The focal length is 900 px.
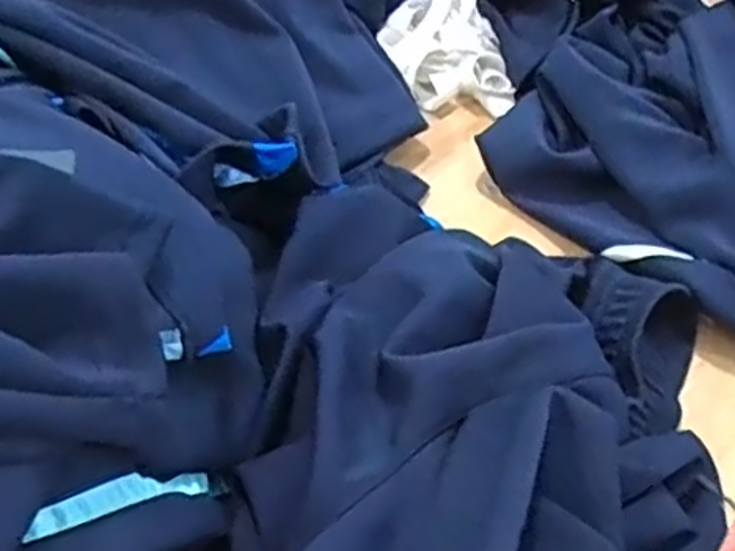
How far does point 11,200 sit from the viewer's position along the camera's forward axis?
0.335m

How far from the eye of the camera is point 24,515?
30.8 cm

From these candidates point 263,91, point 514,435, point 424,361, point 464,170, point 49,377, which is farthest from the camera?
point 464,170

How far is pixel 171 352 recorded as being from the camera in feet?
1.294

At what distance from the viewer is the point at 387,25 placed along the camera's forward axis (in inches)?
26.81

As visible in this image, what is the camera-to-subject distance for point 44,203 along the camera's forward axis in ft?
1.129

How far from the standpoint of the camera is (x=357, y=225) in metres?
0.502

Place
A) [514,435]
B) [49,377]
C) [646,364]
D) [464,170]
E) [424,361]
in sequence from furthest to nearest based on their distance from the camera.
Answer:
[464,170] > [646,364] > [424,361] > [514,435] > [49,377]

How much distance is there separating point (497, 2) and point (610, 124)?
0.583 feet

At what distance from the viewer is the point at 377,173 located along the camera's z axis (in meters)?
0.560

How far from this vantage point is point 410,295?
0.444 m

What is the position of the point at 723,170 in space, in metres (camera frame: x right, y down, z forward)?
(0.212, -0.063, 0.518)

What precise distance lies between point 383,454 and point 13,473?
14.3 cm

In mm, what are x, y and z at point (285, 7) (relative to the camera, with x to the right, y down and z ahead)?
(-56, -184, 617)

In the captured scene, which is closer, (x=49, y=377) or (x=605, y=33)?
(x=49, y=377)

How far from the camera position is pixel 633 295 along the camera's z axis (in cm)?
47.4

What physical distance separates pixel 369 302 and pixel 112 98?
18.6 centimetres

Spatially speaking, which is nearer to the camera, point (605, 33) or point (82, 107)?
point (82, 107)

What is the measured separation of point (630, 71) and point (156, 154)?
33.6cm

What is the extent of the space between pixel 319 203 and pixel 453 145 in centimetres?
15.9

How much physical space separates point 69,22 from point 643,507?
393 millimetres

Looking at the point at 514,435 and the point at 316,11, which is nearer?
the point at 514,435

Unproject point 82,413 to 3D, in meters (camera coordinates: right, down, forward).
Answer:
(-0.098, 0.047, 0.318)
